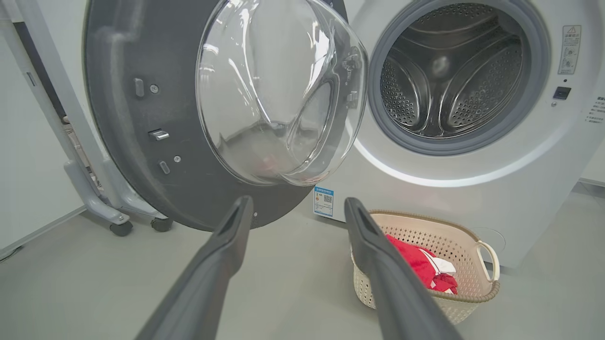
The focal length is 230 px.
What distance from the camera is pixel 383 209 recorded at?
60.8cm

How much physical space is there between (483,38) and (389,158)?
290mm

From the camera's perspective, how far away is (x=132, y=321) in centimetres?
41.8

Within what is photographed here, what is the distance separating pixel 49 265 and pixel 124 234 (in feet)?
0.471

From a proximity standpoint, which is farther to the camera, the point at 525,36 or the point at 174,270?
the point at 174,270

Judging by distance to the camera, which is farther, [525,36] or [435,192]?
[435,192]

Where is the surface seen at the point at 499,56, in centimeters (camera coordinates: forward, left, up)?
(41.8, -37.3, 23.9)

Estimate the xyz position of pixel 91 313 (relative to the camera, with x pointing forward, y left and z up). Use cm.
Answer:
(40.9, 38.9, -24.3)

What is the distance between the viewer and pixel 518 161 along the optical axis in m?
0.453

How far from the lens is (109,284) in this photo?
1.504 ft

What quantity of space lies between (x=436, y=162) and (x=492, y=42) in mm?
248

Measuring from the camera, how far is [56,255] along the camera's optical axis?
480 millimetres

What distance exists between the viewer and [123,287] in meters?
0.462

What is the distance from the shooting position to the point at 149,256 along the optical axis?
0.532 m

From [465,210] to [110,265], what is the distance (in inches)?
31.63

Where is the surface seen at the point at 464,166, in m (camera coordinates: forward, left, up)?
(0.504, -0.360, 0.035)

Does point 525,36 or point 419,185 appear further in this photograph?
point 419,185

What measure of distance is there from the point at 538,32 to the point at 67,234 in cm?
104.7

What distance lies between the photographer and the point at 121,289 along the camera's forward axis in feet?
1.502

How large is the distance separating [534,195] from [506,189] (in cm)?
5.0

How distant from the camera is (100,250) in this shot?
51.5 cm
